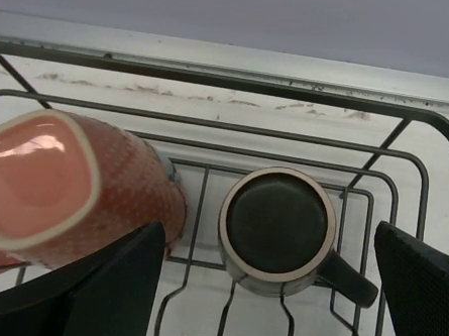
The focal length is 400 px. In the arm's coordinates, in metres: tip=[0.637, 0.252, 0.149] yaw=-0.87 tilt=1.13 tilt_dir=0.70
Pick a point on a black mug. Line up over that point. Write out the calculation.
Black mug: pixel (276, 226)
Spot straight below the gripper: (267, 229)
Offset right in the image ≈ 0.004 m
Offset up in the image ≈ 0.002 m
Image right, in the arm's axes = (cos(yaw), sin(yaw)) = (cos(-0.87), sin(-0.87)) = (0.645, -0.764)
Image up, in the arm's axes = (-sin(yaw), cos(yaw)) = (0.764, 0.645)
Move = offset right × image right + offset up × image up = 0.004 × (0.645, -0.764) + 0.002 × (0.764, 0.645) = (0.004, -0.002) m
New position = tip + move = (0.637, 0.252) + (0.004, -0.002) = (0.641, 0.250) m
Length of the move = √(0.004² + (-0.002)²) = 0.004 m
Lined up to begin with (within 0.02 m)? 0.004 < 0.02, so yes
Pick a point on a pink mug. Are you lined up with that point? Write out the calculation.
Pink mug: pixel (57, 184)
Spot straight below the gripper: (267, 229)
Offset right in the image ≈ -0.081 m
Offset up in the image ≈ 0.014 m
Image right, in the arm's axes = (cos(yaw), sin(yaw)) = (cos(-0.87), sin(-0.87)) = (0.645, -0.764)
Image up, in the arm's axes = (-sin(yaw), cos(yaw)) = (0.764, 0.645)
Move = offset right × image right + offset up × image up = -0.081 × (0.645, -0.764) + 0.014 × (0.764, 0.645) = (-0.042, 0.071) m
New position = tip + move = (0.637, 0.252) + (-0.042, 0.071) = (0.595, 0.323) m
Length of the move = √((-0.042)² + 0.071²) = 0.082 m
Lined up (within 0.02 m)? 0.082 ≥ 0.02, so no
